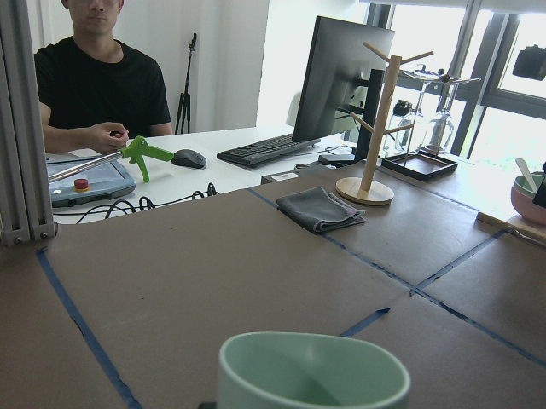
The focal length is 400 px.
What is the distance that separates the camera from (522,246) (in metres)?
0.753

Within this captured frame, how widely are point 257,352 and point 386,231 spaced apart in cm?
60.3

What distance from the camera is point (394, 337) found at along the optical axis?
18.68 inches

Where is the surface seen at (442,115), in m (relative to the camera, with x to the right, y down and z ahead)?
(0.497, -0.270, 1.168)

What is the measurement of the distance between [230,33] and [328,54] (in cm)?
161.4

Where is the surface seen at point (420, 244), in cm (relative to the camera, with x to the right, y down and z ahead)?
(26.1, 6.8, 70.6)

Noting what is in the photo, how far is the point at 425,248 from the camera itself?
2.282ft

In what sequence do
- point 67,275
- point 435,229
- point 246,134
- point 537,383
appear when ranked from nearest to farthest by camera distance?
1. point 537,383
2. point 67,275
3. point 435,229
4. point 246,134

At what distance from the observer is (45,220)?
55.4 cm

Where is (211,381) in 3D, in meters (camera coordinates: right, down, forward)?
(-0.061, 0.170, 0.385)

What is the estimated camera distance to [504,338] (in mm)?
499

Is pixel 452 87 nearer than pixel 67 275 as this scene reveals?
No

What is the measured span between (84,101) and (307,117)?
780mm

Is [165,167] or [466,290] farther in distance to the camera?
[165,167]

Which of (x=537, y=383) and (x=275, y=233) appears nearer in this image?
(x=537, y=383)

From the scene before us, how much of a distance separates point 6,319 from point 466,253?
68.4 centimetres

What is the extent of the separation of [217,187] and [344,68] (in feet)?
1.603

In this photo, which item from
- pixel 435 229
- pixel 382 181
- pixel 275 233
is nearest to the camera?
pixel 275 233

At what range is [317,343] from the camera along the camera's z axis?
17.8 centimetres

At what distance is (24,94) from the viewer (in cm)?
47.8

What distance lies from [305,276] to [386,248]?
0.183m

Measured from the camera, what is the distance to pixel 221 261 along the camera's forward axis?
57.8cm

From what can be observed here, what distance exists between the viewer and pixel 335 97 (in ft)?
3.764
